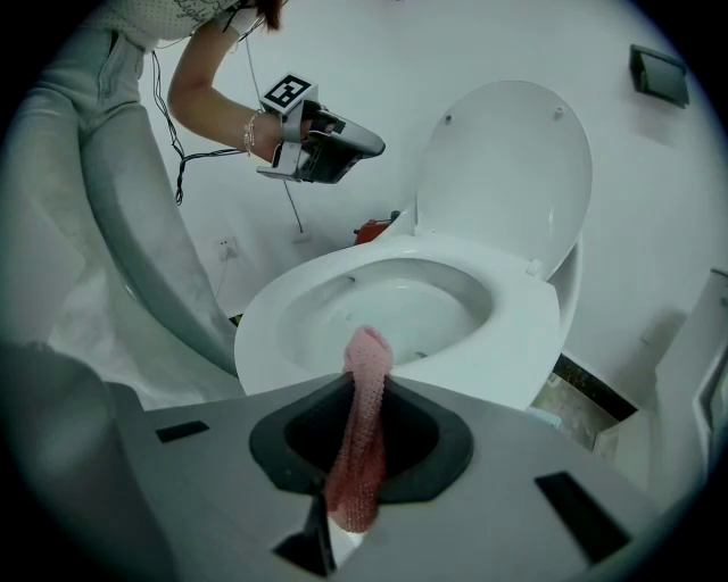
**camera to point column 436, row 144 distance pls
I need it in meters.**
Estimated at 0.335 m.

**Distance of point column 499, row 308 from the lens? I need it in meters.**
Its depth is about 0.172 m.

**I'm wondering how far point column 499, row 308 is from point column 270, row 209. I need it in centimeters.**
Around 81.2 cm, point to point.

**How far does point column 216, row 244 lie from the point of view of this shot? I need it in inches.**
Maybe 22.3 in.

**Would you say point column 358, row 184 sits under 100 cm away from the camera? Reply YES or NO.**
YES

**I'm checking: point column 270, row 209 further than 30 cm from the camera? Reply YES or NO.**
YES

